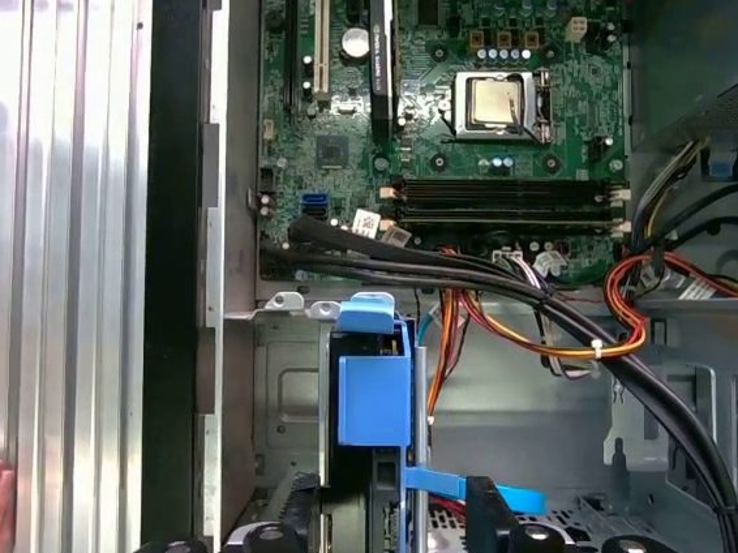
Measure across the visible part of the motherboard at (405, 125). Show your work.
Physical span ≈ 24.5 cm
Edges: (261, 125), (623, 125)
Span in pixels = 623 − 261 = 362 px
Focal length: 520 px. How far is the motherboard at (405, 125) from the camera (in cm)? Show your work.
Depth = focal length × physical span ÷ span in pixels = 520 × 24.5 ÷ 362 = 35.2 cm
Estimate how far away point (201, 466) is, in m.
0.187
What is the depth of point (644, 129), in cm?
33.8
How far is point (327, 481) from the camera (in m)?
0.158
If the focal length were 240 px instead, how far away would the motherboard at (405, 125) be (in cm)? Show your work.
Depth = focal length × physical span ÷ span in pixels = 240 × 24.5 ÷ 362 = 16.2 cm
